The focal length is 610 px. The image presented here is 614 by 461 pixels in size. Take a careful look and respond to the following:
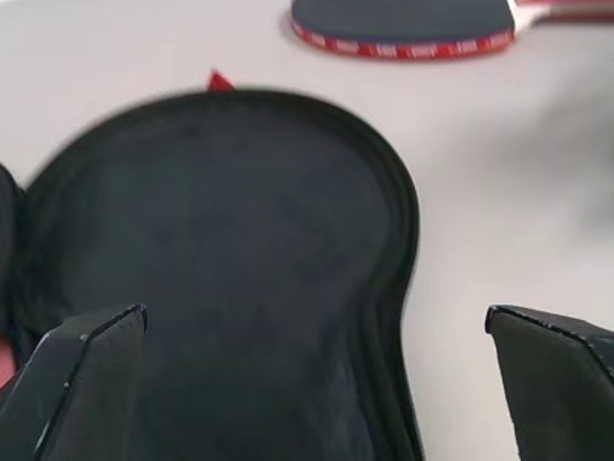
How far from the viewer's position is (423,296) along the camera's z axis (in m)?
0.227

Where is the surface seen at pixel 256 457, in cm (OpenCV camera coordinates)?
(-1.5, 6.7, 17.3)

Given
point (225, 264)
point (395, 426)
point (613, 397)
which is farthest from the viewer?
point (225, 264)

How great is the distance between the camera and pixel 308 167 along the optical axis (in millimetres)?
283

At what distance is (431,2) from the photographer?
0.430 m

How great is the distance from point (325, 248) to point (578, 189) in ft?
0.394

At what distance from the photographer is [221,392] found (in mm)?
190

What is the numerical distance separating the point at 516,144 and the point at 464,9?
0.491ft

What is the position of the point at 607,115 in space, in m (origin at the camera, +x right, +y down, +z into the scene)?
(0.153, -0.058, 0.320)

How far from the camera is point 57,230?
9.89 inches

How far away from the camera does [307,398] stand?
187mm

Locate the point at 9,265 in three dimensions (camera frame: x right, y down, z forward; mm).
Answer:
(-116, 14, 226)

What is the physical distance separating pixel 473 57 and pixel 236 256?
0.227 metres

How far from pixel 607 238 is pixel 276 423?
15.7cm

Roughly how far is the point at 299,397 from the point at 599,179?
0.178 m

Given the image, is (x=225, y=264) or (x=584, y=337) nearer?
(x=584, y=337)

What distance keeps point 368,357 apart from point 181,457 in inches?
2.62

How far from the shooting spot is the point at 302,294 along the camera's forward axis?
0.726ft

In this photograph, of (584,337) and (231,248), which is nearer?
(584,337)

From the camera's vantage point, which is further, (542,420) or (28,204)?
(28,204)

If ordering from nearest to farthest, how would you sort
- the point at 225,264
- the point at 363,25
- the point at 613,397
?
the point at 613,397
the point at 225,264
the point at 363,25

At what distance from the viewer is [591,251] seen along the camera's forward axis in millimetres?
242

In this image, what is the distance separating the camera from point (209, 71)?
1.283 ft
